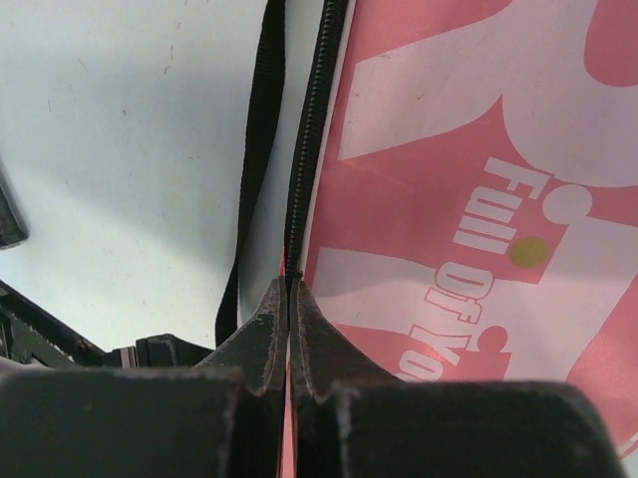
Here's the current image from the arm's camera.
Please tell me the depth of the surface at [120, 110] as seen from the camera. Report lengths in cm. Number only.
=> 32
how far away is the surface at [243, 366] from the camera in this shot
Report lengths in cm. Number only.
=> 8
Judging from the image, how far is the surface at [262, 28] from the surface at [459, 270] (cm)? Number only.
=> 17
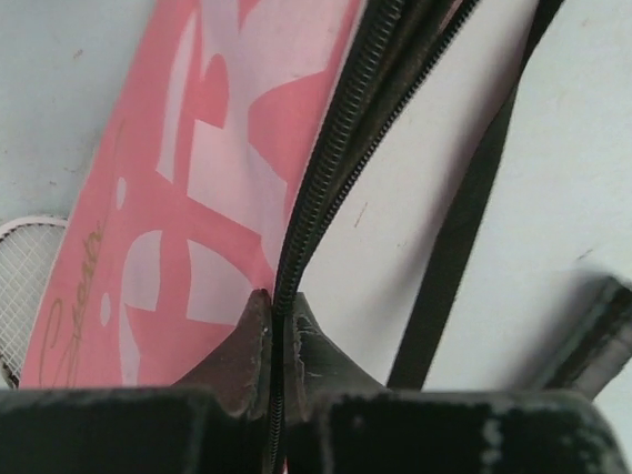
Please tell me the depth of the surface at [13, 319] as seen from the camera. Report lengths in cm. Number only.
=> 36
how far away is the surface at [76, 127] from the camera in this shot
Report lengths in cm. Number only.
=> 30
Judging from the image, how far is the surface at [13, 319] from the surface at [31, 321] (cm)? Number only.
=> 2
